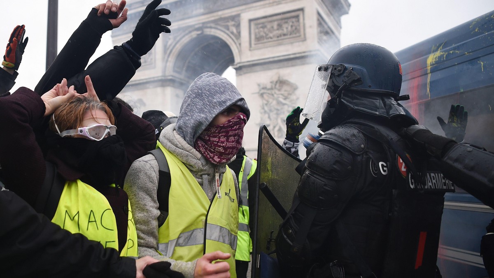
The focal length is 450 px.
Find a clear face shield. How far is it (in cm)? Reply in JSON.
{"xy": [318, 93], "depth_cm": 182.9}
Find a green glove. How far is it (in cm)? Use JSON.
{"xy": [455, 123], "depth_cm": 205.7}
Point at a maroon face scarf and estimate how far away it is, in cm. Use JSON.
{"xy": [222, 140], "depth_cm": 148.4}
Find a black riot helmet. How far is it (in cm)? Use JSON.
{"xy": [357, 86], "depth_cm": 163.4}
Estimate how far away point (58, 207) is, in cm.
112.5
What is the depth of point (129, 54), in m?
1.472
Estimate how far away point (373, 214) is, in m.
1.427
